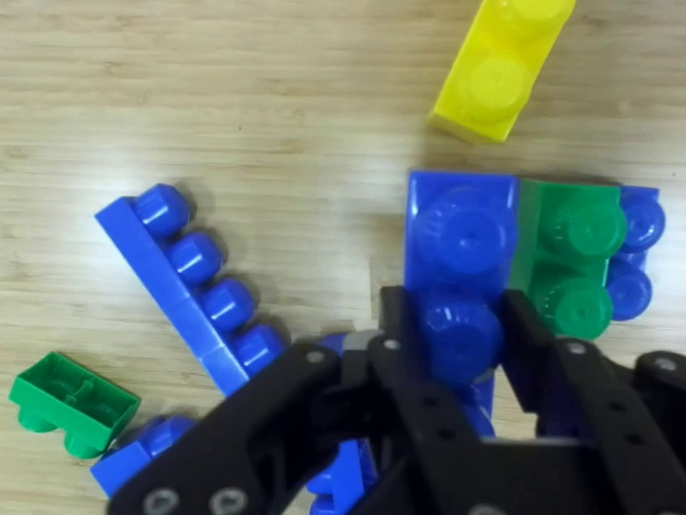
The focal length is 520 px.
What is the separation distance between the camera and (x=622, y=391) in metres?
0.100

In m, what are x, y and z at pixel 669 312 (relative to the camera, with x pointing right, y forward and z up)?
(0.182, 0.284, -0.030)

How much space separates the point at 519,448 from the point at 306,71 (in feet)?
0.791

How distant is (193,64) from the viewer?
294mm

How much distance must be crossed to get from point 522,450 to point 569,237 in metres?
0.122

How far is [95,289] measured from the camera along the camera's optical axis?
1.076 ft

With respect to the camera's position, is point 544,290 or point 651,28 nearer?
point 544,290

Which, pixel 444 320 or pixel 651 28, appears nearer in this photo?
pixel 444 320

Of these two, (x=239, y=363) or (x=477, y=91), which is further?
(x=239, y=363)

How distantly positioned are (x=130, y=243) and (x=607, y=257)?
0.231 metres

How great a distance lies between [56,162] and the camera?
31.5cm

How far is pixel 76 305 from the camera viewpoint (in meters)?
0.332

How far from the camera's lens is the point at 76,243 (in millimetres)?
324

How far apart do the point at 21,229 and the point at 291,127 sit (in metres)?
0.178

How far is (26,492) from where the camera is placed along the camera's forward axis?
14.25 inches

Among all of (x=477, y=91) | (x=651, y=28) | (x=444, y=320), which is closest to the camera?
(x=444, y=320)

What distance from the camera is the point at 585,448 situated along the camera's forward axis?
0.091 meters

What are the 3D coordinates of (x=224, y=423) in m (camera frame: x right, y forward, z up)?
(-0.021, 0.096, -0.030)

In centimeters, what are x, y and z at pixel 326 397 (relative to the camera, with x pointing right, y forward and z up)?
(-0.3, 11.4, -3.1)

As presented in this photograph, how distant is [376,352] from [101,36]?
267 mm

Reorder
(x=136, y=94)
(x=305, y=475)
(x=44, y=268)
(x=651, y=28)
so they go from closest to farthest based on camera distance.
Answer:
(x=305, y=475), (x=651, y=28), (x=136, y=94), (x=44, y=268)

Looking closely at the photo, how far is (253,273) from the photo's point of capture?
313mm

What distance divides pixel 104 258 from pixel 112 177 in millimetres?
49
